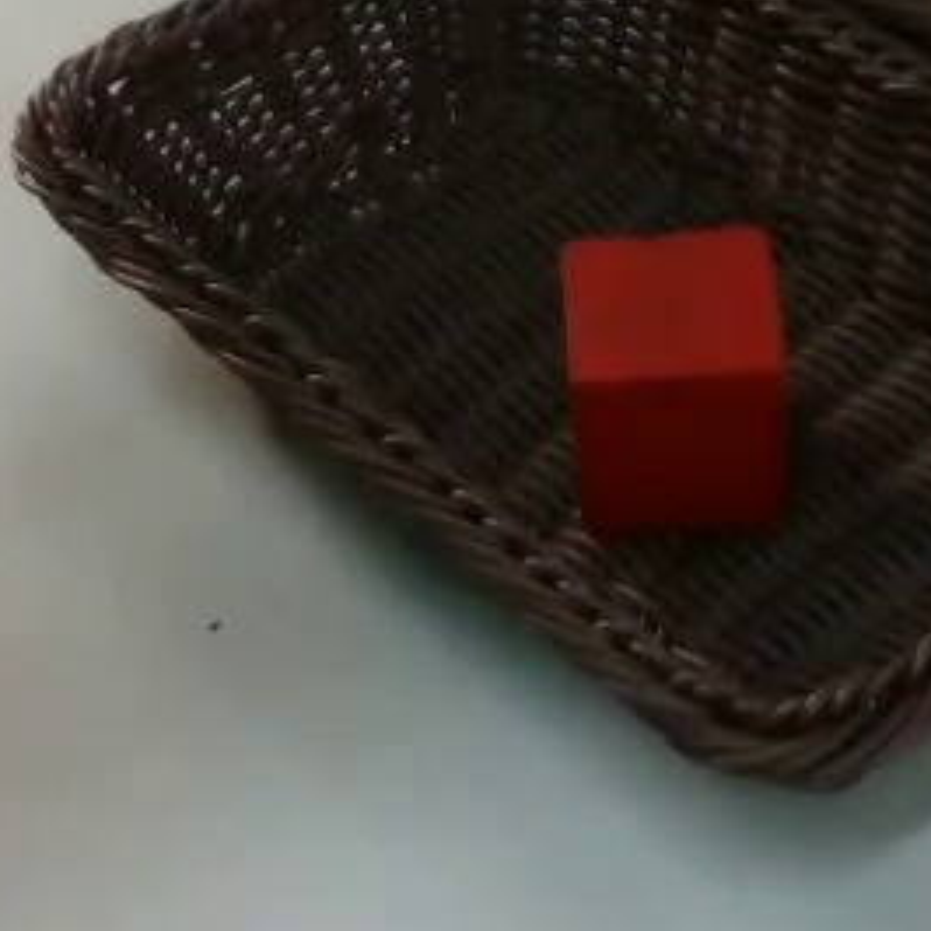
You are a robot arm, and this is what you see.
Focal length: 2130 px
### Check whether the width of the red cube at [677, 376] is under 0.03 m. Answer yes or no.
no

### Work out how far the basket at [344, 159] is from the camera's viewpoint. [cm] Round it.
59 cm

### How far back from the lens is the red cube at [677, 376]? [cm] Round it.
47 cm

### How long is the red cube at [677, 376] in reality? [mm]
68 mm

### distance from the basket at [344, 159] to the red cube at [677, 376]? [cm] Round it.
17 cm

